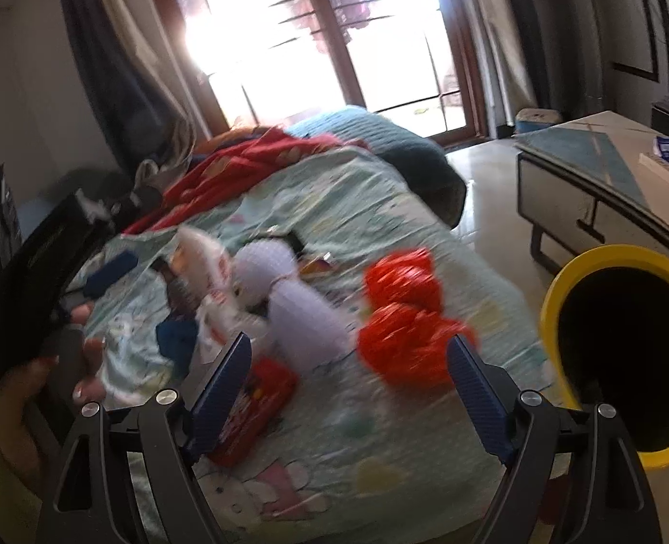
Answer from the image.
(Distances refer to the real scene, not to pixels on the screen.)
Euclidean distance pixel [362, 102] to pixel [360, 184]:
140.4 cm
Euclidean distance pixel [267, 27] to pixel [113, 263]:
170.8 cm
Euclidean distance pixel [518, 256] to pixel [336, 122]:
92.3 cm
